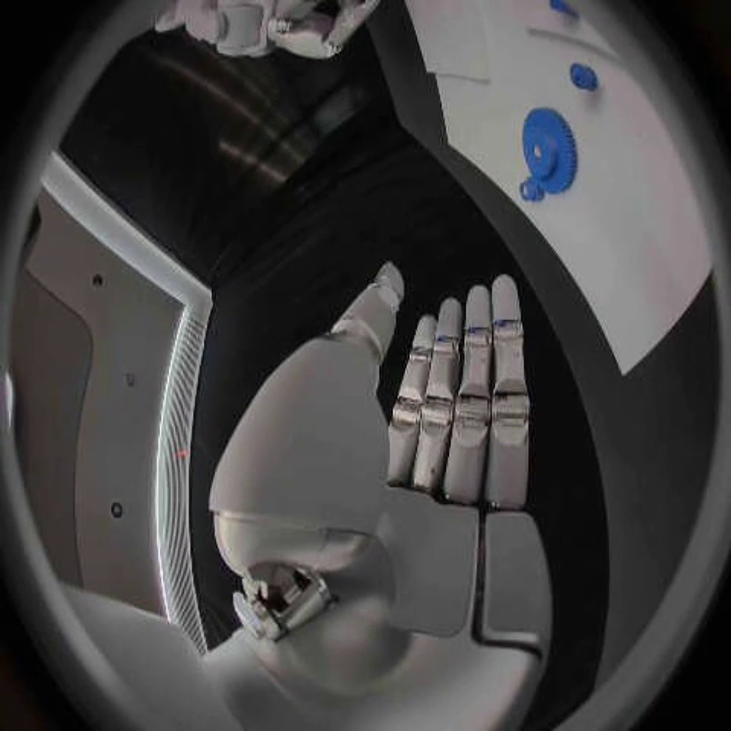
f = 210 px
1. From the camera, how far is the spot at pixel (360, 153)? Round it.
43 in
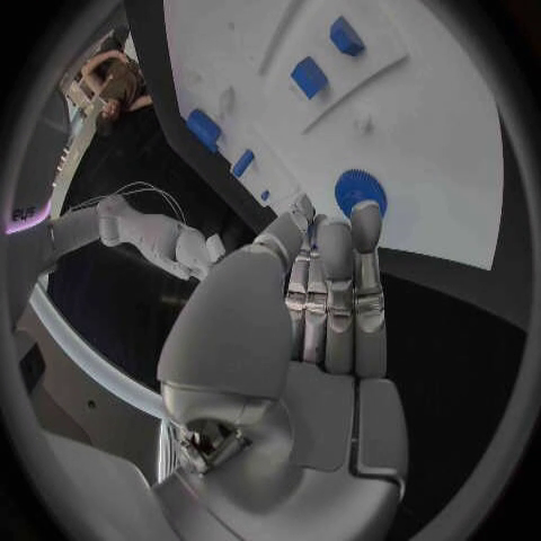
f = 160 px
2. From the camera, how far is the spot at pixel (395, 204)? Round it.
5 in
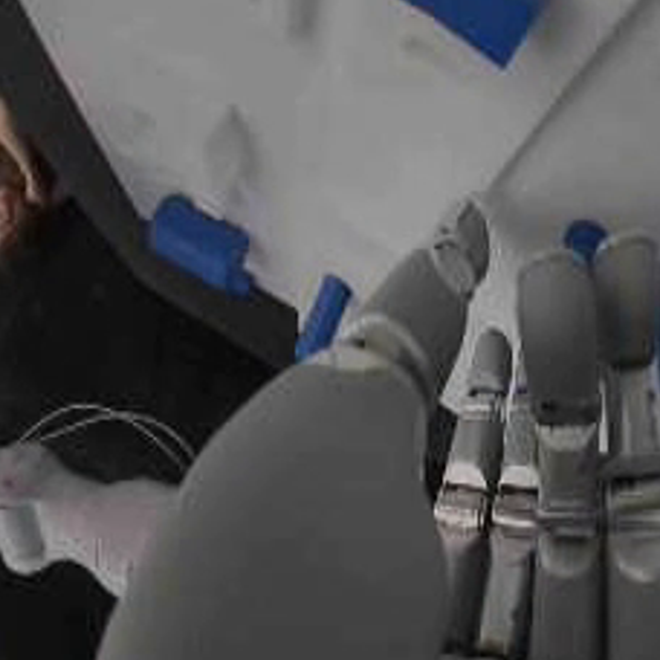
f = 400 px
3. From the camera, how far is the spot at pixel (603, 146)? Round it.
3 in
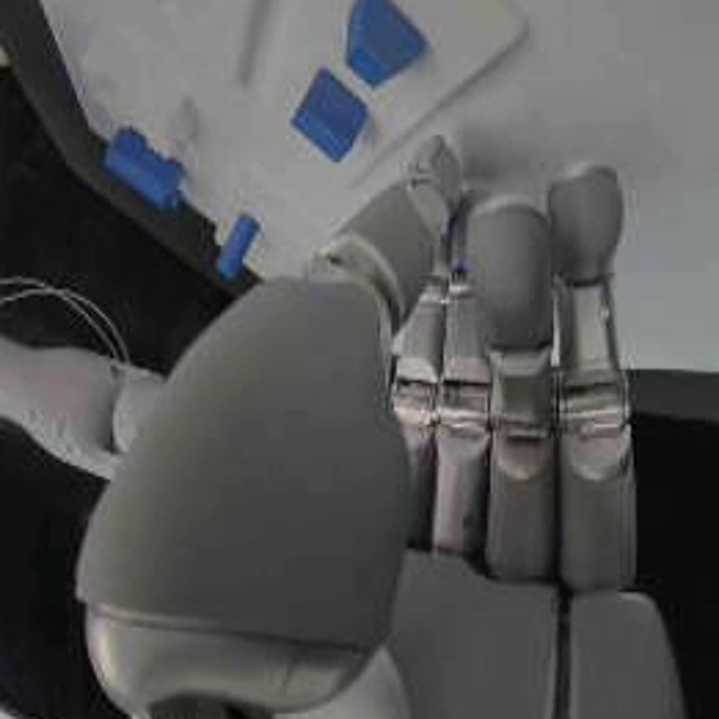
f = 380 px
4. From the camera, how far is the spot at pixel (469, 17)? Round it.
3 in
